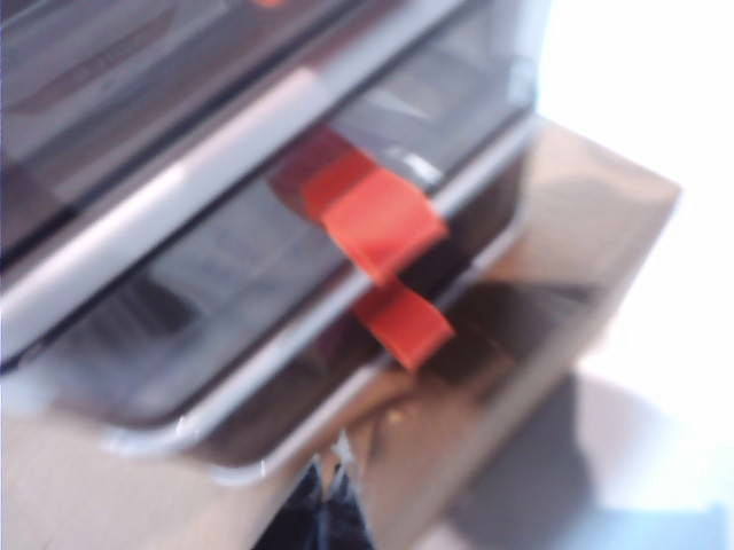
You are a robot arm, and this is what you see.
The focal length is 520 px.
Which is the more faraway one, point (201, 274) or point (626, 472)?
Point (626, 472).
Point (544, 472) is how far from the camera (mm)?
Roughly 222 millimeters.
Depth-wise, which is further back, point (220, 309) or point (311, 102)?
Point (220, 309).
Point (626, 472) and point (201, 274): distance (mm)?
Roughly 202 millimeters.
